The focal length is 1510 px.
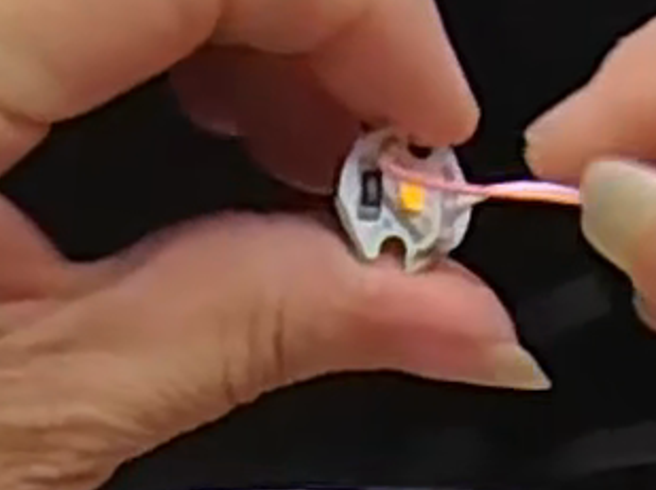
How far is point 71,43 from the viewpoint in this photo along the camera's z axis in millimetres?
127

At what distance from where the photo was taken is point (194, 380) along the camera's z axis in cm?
15.2

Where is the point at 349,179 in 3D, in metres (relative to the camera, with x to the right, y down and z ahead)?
(0.002, -0.007, 0.152)

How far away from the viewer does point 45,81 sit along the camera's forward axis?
12.7 centimetres

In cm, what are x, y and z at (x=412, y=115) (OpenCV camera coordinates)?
(0.9, -1.3, 15.3)

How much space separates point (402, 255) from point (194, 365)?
24 millimetres

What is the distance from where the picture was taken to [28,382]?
14.5 centimetres

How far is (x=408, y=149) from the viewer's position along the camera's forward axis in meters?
0.156

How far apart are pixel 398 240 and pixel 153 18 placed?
39mm

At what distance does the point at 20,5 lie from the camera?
0.125 meters

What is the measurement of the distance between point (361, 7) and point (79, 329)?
0.135 feet

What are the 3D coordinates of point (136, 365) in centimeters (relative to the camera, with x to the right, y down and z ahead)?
(-1.9, 1.2, 14.9)

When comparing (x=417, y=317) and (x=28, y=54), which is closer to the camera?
(x=28, y=54)

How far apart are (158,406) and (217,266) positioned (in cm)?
1.5

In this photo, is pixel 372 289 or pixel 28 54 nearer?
pixel 28 54

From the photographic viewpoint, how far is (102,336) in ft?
0.485

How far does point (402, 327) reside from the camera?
0.155 metres

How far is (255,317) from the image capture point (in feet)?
0.496
